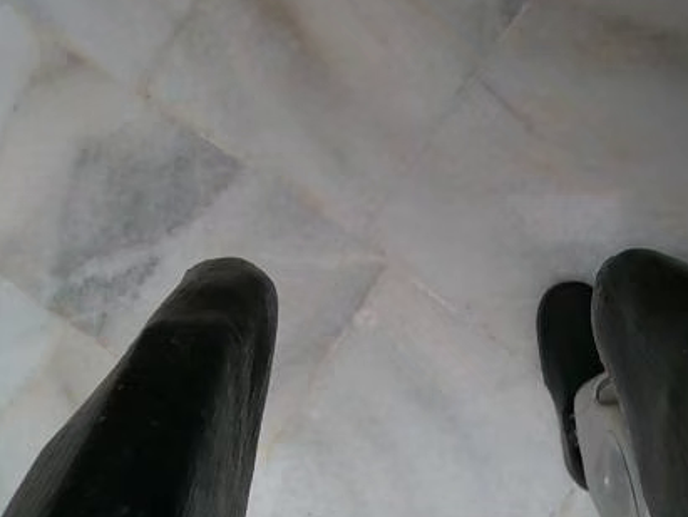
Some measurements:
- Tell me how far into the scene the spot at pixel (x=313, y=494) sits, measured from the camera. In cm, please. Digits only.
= 68.9
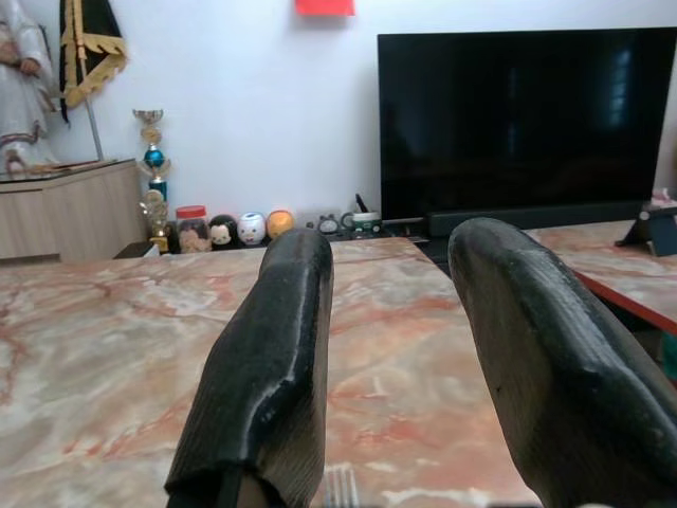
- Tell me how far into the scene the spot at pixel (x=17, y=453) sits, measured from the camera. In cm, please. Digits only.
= 37.3
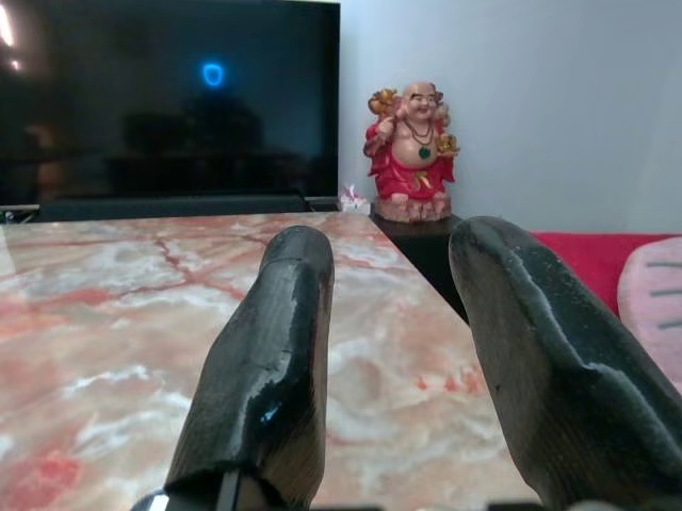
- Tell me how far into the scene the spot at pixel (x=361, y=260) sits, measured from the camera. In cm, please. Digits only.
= 63.5
